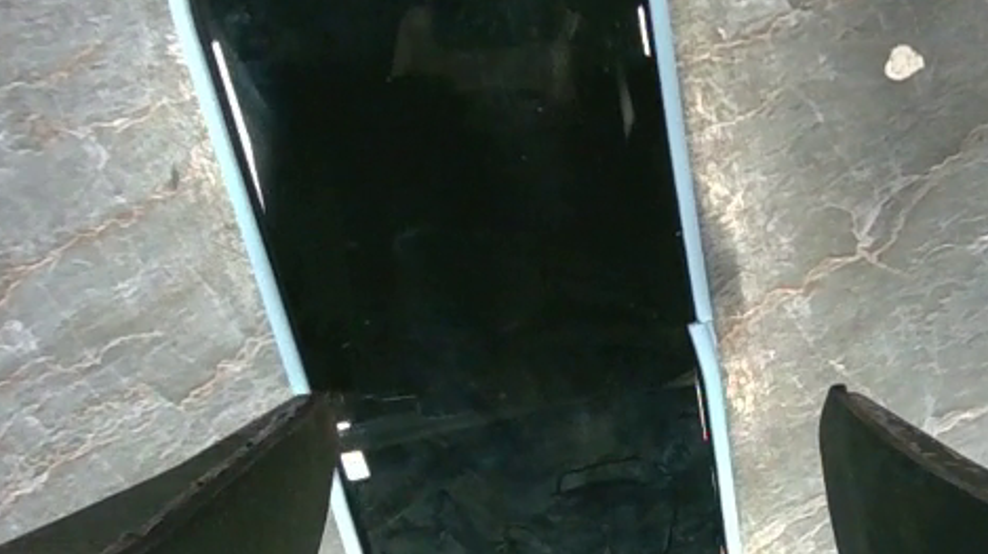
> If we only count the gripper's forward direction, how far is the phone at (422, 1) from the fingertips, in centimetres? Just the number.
5.2
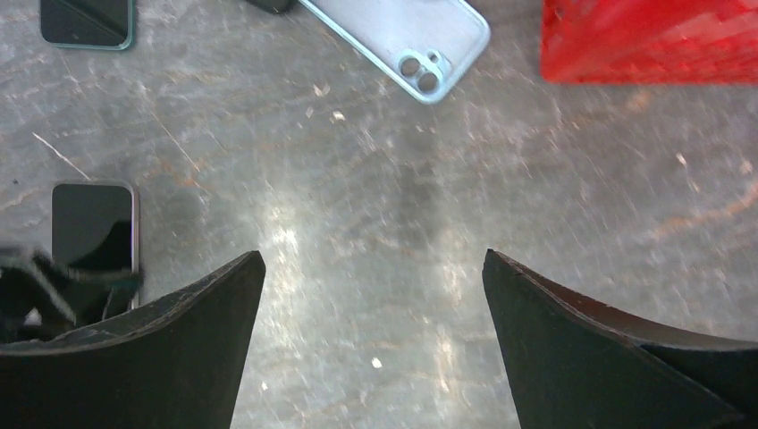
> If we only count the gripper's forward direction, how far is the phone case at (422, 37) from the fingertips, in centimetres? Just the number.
20.8
